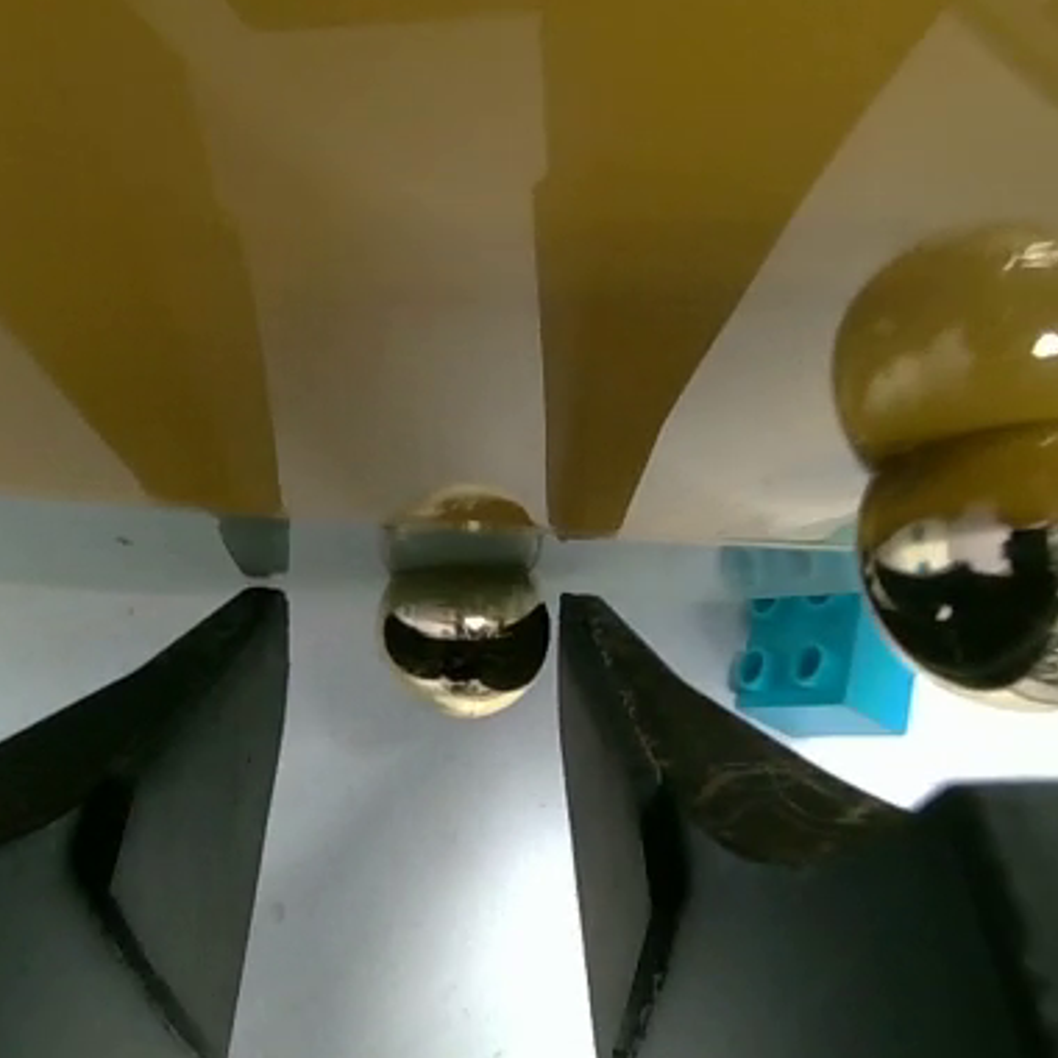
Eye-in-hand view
If I drew a straight line from the small shiny knob at (466, 622) to the larger-looking knob at (1025, 547), how long would it be? roughly 7.7cm
Identify the one closer to the camera: the small shiny knob at (466, 622) or the larger-looking knob at (1025, 547). the larger-looking knob
how wide the small shiny knob at (466, 622) is? roughly 2.1cm
